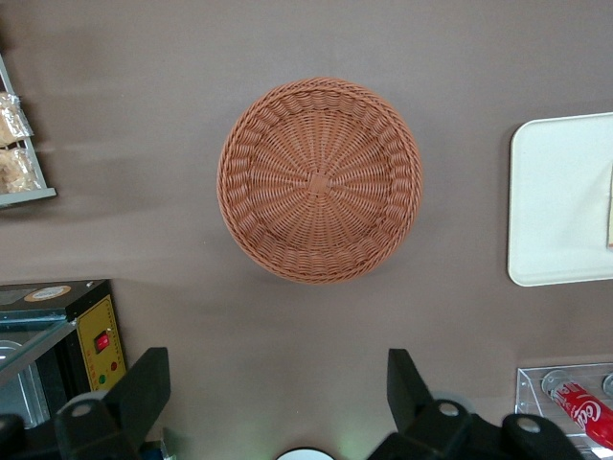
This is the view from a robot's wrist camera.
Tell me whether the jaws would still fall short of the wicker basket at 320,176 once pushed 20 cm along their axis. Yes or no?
Yes
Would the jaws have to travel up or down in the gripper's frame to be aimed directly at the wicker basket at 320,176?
Up
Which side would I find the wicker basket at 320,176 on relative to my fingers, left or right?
Right
